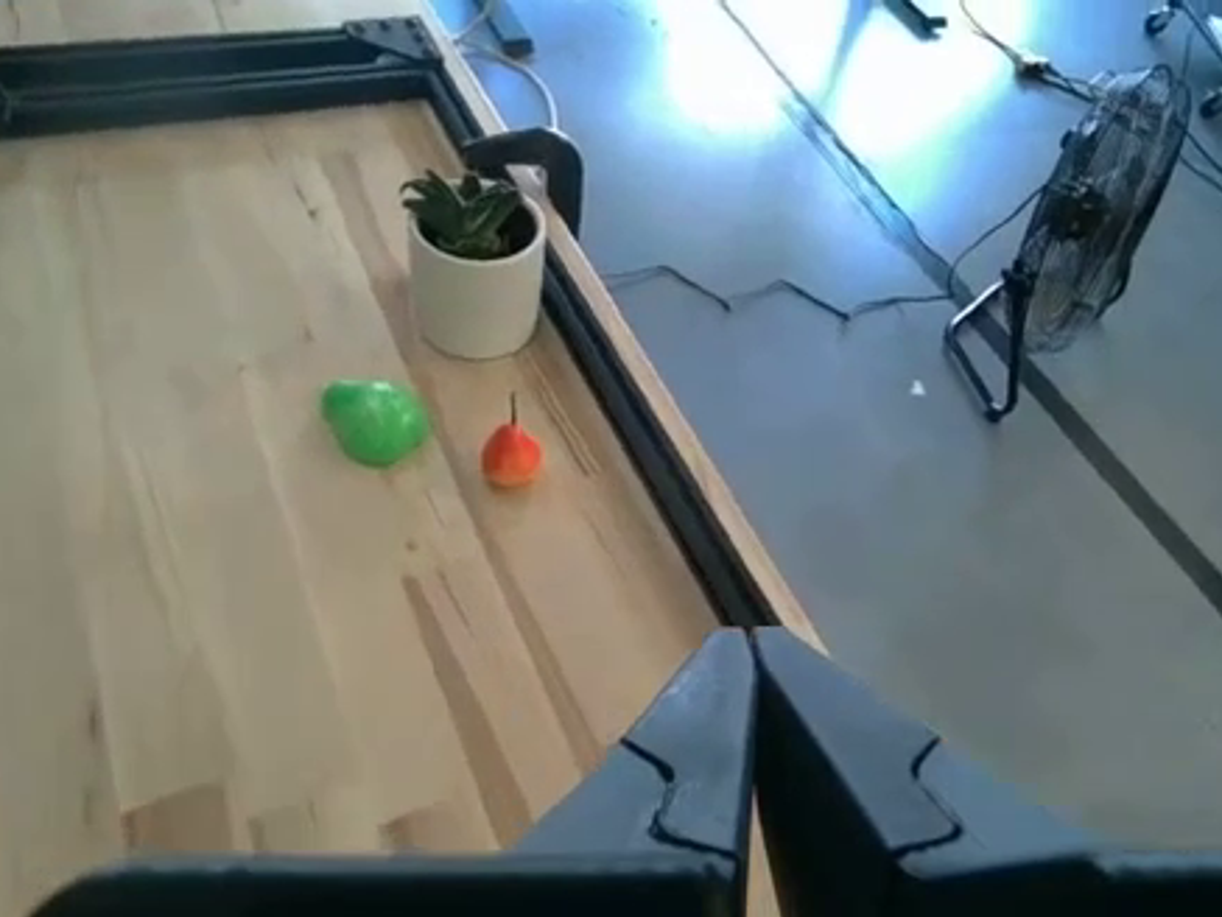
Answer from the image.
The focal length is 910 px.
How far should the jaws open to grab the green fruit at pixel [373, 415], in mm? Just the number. 51
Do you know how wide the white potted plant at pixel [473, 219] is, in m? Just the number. 0.071
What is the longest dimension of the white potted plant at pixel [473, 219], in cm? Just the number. 10.4
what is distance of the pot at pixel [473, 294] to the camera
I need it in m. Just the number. 0.499
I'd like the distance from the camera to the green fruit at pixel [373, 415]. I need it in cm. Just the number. 47.9
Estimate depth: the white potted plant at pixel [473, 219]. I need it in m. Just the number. 0.494
